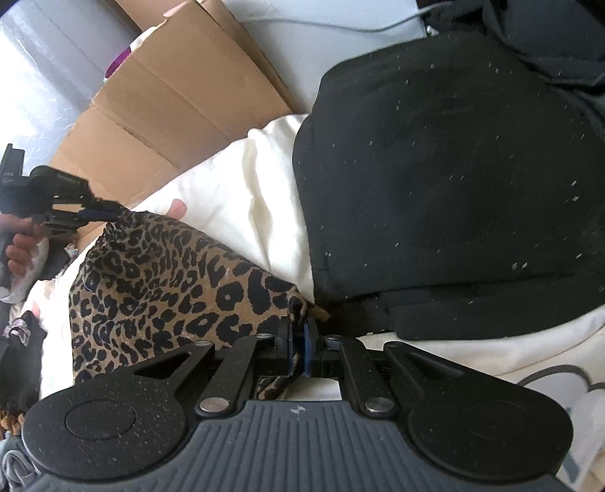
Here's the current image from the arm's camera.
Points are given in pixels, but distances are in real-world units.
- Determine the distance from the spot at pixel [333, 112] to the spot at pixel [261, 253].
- approximately 0.143 m
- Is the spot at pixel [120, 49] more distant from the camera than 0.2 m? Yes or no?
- yes
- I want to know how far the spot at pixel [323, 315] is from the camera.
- approximately 0.160 m
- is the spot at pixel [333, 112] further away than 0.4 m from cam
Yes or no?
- no
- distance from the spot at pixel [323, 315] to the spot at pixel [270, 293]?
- approximately 0.034 m
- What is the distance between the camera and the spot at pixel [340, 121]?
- approximately 0.218 m
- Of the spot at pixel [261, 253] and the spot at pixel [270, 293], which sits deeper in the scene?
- the spot at pixel [261, 253]
